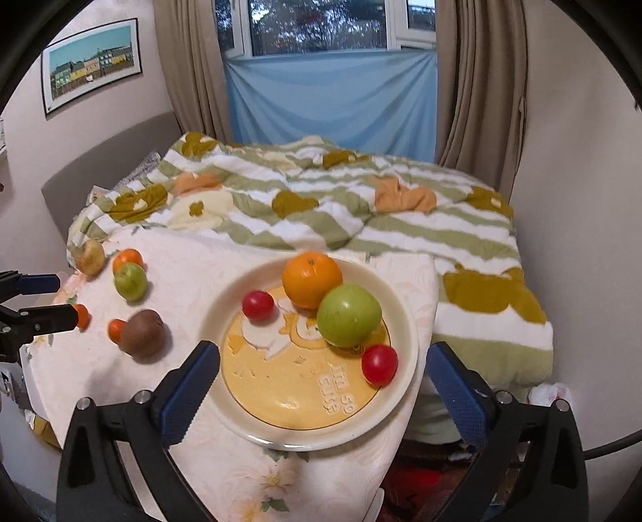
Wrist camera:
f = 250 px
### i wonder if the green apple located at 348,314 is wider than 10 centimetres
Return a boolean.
False

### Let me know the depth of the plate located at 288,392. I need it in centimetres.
19.2 centimetres

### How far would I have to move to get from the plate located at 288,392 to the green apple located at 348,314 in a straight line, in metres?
0.085 metres

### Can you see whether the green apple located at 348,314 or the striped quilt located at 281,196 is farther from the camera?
The striped quilt

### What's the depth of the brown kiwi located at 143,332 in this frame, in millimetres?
204 millimetres

